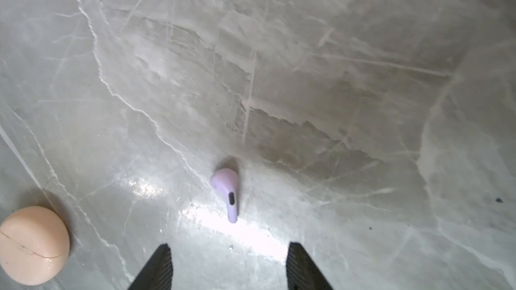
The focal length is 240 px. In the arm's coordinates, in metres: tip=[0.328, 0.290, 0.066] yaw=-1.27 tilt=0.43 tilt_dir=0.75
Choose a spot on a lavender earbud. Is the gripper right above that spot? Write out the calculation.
Lavender earbud: pixel (224, 179)
Where the gripper would land: (243, 201)
Gap right in the picture ≈ -0.010 m
Gap up in the picture ≈ 0.015 m
Picture right, in the arm's axes = (cos(yaw), sin(yaw)) = (cos(-1.27), sin(-1.27)) = (0.296, -0.955)
Picture up, in the arm's axes = (-sin(yaw), cos(yaw)) = (0.955, 0.296)
Move = gap right * picture right + gap up * picture up = -0.010 * (0.296, -0.955) + 0.015 * (0.955, 0.296) = (0.011, 0.014) m
Goal = tip + move = (0.328, 0.290) + (0.011, 0.014) = (0.339, 0.304) m
Length of the move = sqrt(0.011^2 + 0.014^2) = 0.018 m
Lined up (within 0.02 m)? 0.018 < 0.02, so yes
